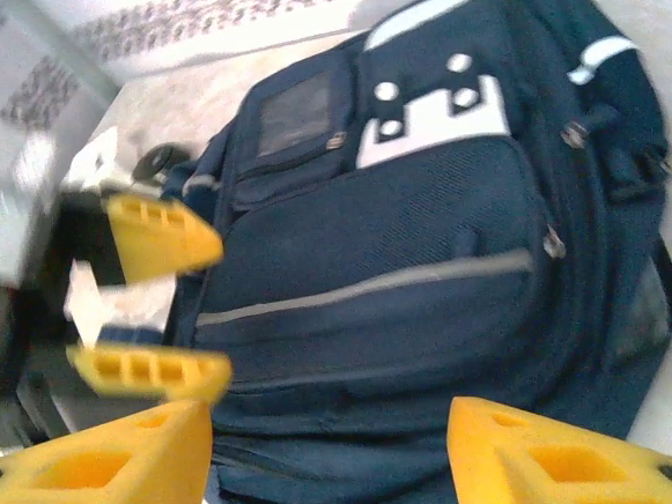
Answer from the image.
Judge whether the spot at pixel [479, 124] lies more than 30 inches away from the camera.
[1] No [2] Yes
[1] No
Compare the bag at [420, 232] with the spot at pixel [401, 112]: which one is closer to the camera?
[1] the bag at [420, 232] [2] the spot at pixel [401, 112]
[1] the bag at [420, 232]
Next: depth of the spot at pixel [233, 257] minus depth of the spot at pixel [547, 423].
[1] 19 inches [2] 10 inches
[2] 10 inches
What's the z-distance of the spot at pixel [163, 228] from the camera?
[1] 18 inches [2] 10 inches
[2] 10 inches
